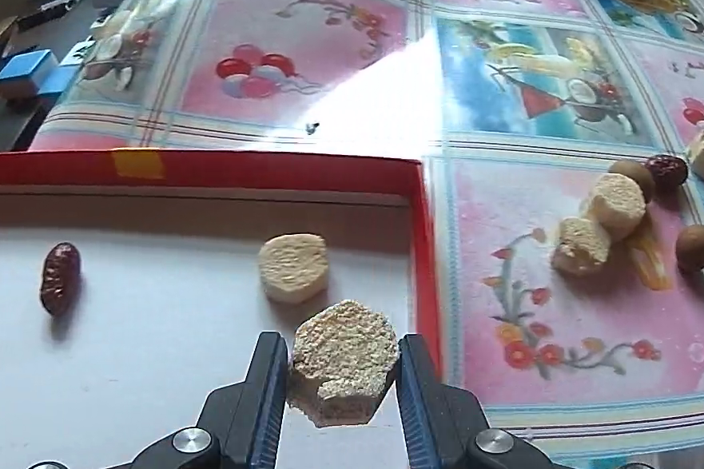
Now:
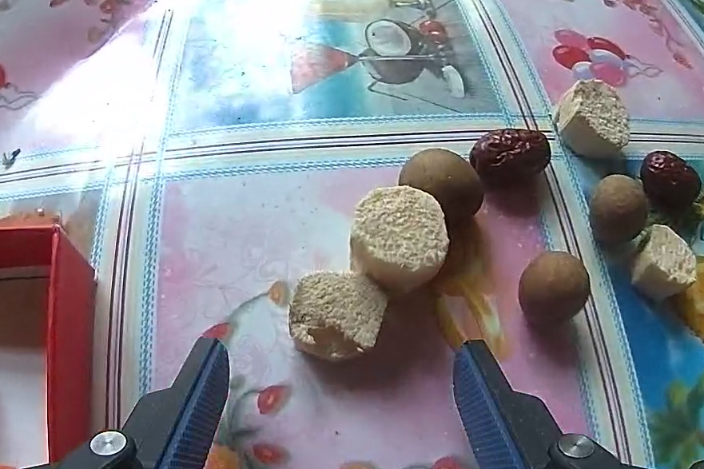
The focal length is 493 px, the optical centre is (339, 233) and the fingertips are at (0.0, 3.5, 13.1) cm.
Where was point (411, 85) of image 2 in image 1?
[600, 123]
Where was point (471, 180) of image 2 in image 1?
[649, 179]
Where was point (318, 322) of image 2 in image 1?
[575, 245]
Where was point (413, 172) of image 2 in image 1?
[618, 170]
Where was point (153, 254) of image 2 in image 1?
[452, 203]
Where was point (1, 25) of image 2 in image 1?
[285, 29]
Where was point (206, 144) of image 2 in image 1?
[476, 141]
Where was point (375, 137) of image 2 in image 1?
[584, 152]
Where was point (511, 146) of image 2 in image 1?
[667, 164]
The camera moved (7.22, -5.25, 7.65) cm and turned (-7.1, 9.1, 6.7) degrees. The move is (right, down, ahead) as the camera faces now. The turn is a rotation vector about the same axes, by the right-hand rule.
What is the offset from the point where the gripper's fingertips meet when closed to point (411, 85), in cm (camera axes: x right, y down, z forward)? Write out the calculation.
In image 1: (600, 123)
Lens distortion: too large to triangulate
Depth ~ 18.6 cm
Right of the camera ~ 2.8 cm
Down from the camera ~ -5.8 cm
From the fingertips = (right, down, depth) - fingertips = (2.8, -5.8, 18.6) - (0.0, 3.5, 13.1) = (2.8, -9.3, 5.5) cm
If I closed now, would that point be between the fingertips? no
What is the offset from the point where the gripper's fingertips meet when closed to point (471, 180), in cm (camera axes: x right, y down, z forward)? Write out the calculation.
In image 1: (649, 179)
Lens distortion: too large to triangulate
Depth ~ 14.4 cm
Right of the camera ~ 4.0 cm
Down from the camera ~ -1.6 cm
From the fingertips = (right, down, depth) - fingertips = (4.0, -1.6, 14.4) - (0.0, 3.5, 13.1) = (4.0, -5.1, 1.3) cm
If I closed now, would that point be between the fingertips? no
